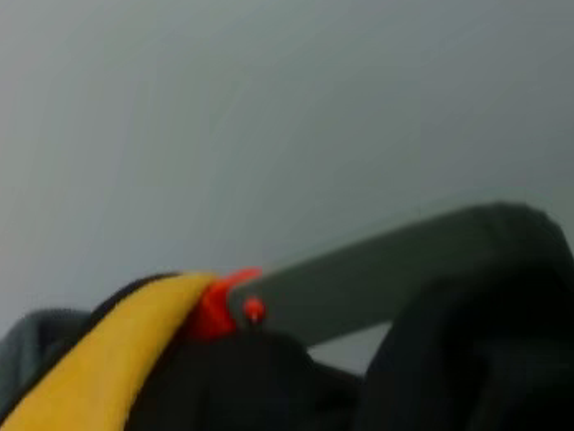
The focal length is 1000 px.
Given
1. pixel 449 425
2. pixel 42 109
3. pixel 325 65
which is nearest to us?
pixel 449 425

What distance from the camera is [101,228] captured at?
473 mm

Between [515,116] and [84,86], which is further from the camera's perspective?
[515,116]

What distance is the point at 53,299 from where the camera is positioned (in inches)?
17.99

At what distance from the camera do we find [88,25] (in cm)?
45.9

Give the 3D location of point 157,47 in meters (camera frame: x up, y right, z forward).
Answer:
(0.082, -0.063, 0.481)

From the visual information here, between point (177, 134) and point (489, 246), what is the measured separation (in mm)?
187

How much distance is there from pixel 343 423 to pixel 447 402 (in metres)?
0.043

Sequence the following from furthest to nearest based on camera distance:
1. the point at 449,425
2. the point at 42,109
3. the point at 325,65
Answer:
the point at 325,65, the point at 42,109, the point at 449,425

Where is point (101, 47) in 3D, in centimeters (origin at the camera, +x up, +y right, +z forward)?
(7.9, -8.7, 46.5)

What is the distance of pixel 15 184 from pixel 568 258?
0.248 m

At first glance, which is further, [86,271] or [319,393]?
[86,271]

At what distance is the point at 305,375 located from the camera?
35.7cm

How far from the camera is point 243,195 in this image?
0.516 meters

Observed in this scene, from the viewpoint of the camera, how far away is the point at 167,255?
1.610 feet

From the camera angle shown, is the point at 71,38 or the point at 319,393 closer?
the point at 319,393

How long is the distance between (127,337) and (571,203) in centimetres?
16.2

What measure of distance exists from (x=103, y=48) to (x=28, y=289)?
0.386 feet

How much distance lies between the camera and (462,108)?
596 mm

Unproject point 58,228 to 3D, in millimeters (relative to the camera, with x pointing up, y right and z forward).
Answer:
(-6, -106, 462)

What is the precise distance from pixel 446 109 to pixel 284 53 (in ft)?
0.382

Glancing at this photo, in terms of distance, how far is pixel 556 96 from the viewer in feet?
2.100

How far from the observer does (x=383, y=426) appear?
303 millimetres
